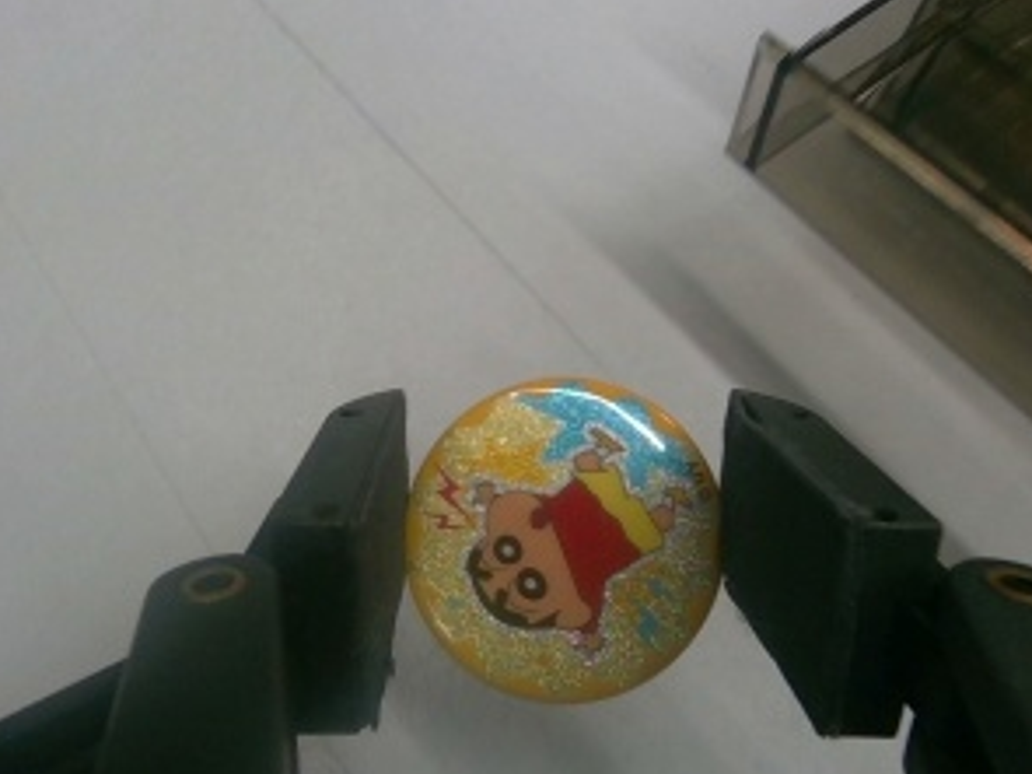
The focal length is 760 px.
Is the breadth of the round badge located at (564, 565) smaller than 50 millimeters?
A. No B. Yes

B

